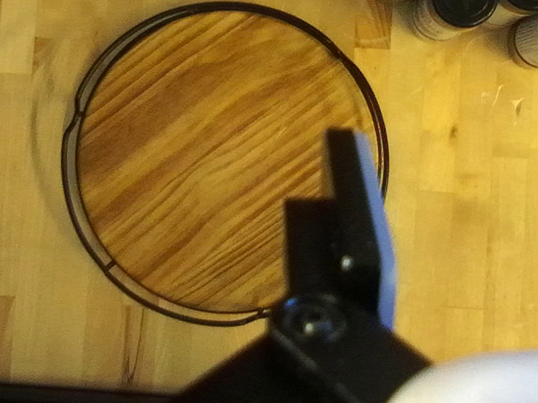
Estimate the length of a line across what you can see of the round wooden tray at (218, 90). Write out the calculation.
Physical span ≈ 24.5 cm
Edge pixels: (106, 272), (318, 30)
Span in pixels = sqrt((318 - 106)^2 + (272 - 30)^2) = 322 px
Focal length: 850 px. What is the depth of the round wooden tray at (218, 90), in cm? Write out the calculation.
Distance from the camera = focal length * physical span / span in pixels = 850 * 24.5 / 322 = 64.7 cm
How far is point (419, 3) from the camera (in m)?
0.60
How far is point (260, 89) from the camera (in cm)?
64.8
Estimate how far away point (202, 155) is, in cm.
64.7
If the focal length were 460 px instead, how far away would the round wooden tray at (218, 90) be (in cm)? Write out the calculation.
Distance from the camera = focal length * physical span / span in pixels = 460 * 24.5 / 322 = 35.0 cm
